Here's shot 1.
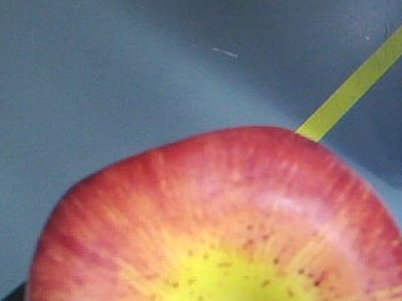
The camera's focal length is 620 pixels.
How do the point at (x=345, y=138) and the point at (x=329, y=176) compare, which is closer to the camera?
point at (x=329, y=176)
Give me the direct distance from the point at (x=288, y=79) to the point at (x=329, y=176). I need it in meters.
1.35
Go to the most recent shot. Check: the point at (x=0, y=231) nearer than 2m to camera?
Yes
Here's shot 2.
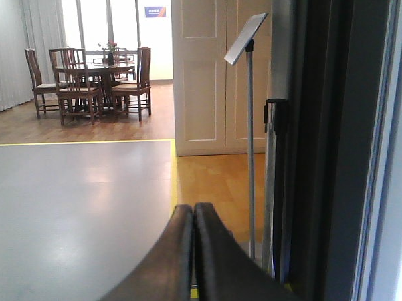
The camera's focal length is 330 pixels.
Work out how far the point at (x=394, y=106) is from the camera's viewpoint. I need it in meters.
0.37
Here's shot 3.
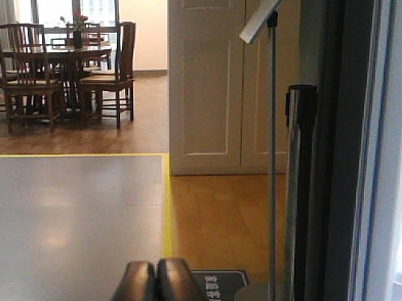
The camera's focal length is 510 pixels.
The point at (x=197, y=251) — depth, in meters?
2.37
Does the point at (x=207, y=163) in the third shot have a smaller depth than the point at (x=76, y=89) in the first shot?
No
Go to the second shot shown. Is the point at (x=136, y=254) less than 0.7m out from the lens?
No
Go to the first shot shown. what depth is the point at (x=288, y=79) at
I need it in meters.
1.43
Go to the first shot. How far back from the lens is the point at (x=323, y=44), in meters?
1.47
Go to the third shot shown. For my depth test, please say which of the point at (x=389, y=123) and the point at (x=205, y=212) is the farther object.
point at (x=205, y=212)
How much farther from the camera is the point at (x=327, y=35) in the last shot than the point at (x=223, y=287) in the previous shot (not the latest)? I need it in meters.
0.60
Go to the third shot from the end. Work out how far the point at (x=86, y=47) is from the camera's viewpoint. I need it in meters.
1.59
